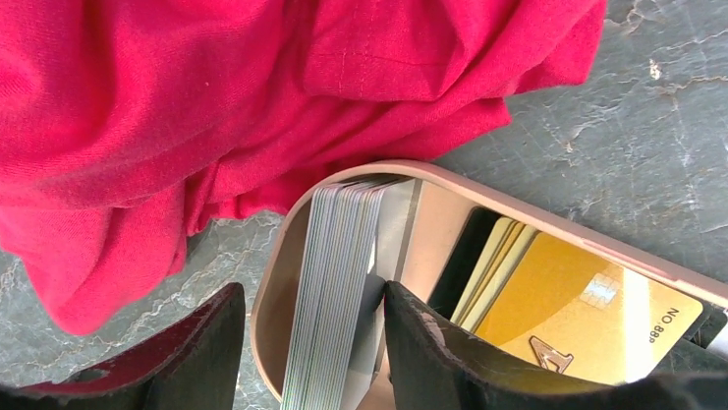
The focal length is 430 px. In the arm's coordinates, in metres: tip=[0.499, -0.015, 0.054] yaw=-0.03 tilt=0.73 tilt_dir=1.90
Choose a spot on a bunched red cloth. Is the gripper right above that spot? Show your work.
Bunched red cloth: at (190, 118)
Where the gripper would land: (312, 290)
Error right in the image ≈ -0.022 m
Error up in the image ≈ 0.056 m
Image right, in the arm's axes = (cos(yaw), sin(yaw)) = (cos(-0.03), sin(-0.03)) = (1.000, -0.030)
Image up, in the arm's axes = (-sin(yaw), cos(yaw)) = (0.030, 1.000)
Move = error right · image right + error up · image up = -0.022 · (1.000, -0.030) + 0.056 · (0.030, 1.000) = (-0.020, 0.057) m
Goal = tip + move = (0.499, -0.015) + (-0.020, 0.057) = (0.479, 0.042) m
Length of the move = √((-0.020)² + 0.057²) = 0.060 m
Lined up (within 0.02 m)? 0.060 ≥ 0.02, so no
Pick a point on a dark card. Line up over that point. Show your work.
Dark card: at (466, 258)
Where the gripper would land: (312, 290)
Error right in the image ≈ 0.051 m
Error up in the image ≈ 0.007 m
Image right, in the arm's axes = (cos(yaw), sin(yaw)) = (cos(-0.03), sin(-0.03)) = (1.000, -0.030)
Image up, in the arm's axes = (-sin(yaw), cos(yaw)) = (0.030, 1.000)
Move = error right · image right + error up · image up = 0.051 · (1.000, -0.030) + 0.007 · (0.030, 1.000) = (0.051, 0.005) m
Goal = tip + move = (0.499, -0.015) + (0.051, 0.005) = (0.550, -0.010) m
Length of the move = √(0.051² + 0.005²) = 0.051 m
Lined up already (within 0.02 m)? 0.051 ≥ 0.02, so no
